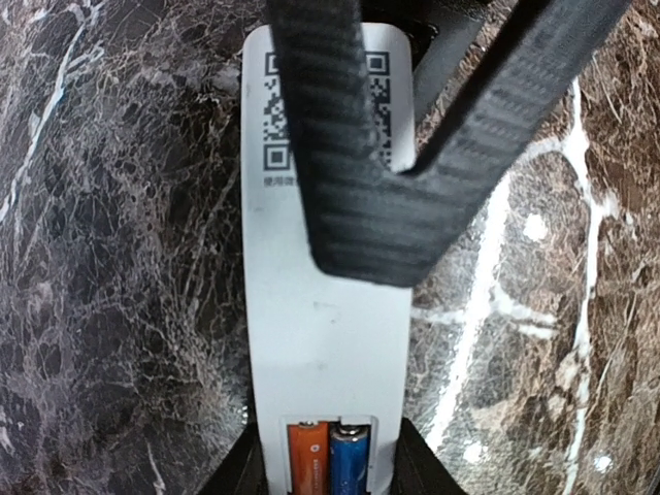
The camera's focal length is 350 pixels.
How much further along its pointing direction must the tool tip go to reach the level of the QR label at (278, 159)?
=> 6 mm
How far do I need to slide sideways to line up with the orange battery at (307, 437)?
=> 6 mm to the left
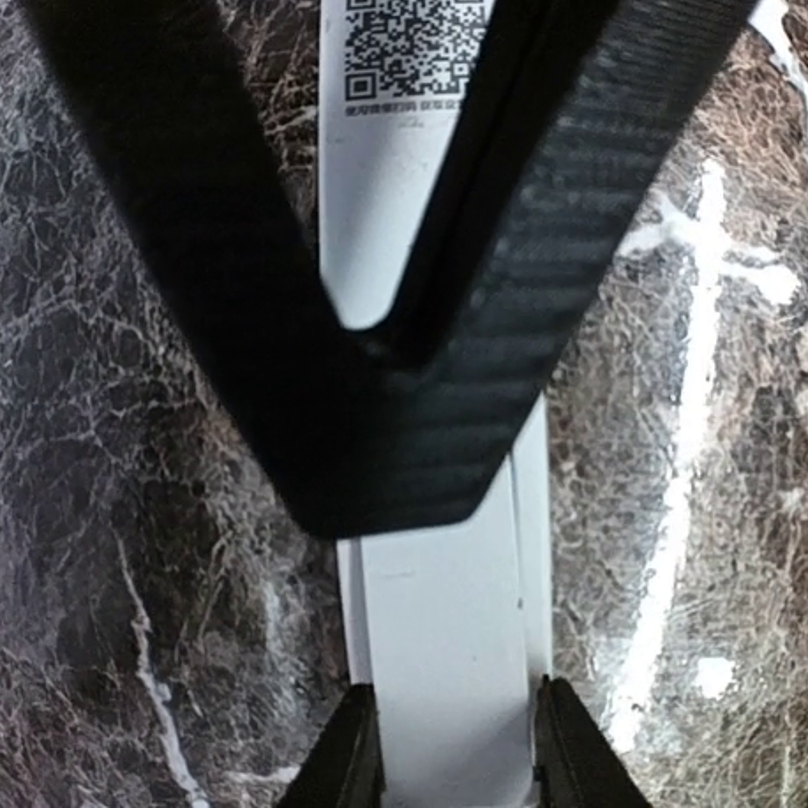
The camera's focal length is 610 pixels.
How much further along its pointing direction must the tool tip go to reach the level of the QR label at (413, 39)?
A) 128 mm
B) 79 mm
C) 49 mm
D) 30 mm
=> C
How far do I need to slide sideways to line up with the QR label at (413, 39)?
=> 9 mm to the left
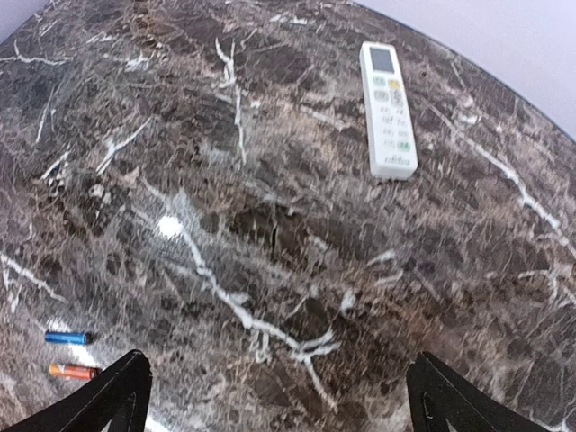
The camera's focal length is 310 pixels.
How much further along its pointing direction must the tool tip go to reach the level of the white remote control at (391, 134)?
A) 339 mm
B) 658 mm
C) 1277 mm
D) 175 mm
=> D
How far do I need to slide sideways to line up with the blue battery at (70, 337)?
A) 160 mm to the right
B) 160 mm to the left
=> B
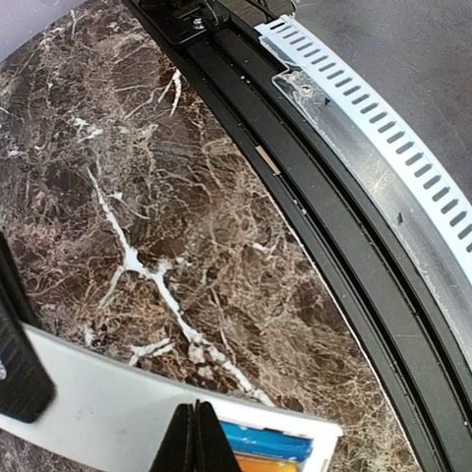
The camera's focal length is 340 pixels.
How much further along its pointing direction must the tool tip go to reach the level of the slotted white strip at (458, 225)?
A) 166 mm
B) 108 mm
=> B
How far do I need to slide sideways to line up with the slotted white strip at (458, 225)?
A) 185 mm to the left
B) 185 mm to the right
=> B
